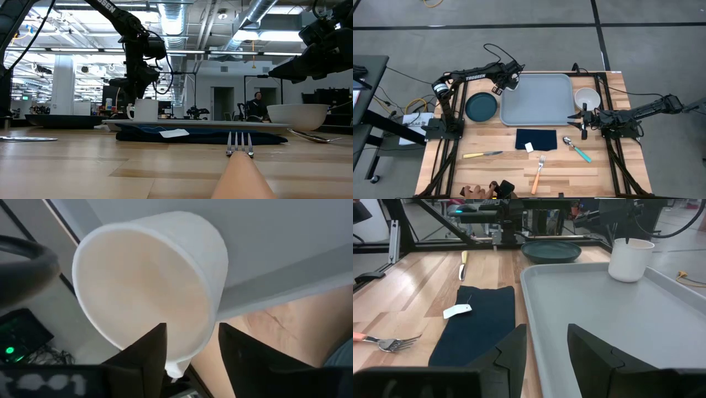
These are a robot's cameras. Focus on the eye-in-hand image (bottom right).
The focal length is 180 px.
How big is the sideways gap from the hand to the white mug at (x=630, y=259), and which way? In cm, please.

right 21.9 centimetres

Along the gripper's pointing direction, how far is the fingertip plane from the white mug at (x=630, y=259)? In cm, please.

approx. 32.1 centimetres

